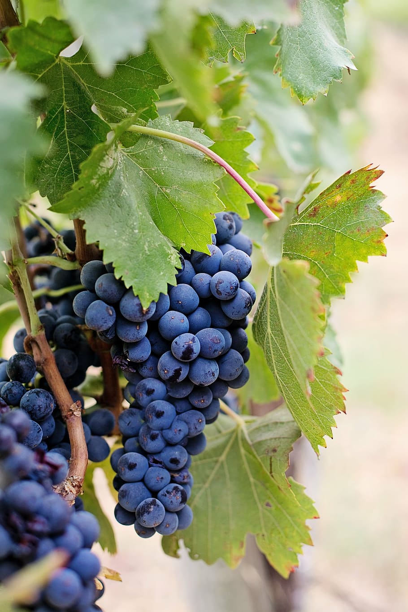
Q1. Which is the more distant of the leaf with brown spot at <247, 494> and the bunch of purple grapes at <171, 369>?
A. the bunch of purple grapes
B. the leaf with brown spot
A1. B

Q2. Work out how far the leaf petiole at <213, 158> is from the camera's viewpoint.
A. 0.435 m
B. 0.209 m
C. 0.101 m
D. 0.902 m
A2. A

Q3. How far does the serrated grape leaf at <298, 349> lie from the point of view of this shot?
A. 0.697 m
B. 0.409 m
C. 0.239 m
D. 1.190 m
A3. B

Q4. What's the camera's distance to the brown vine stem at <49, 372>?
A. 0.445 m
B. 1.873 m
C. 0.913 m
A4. A

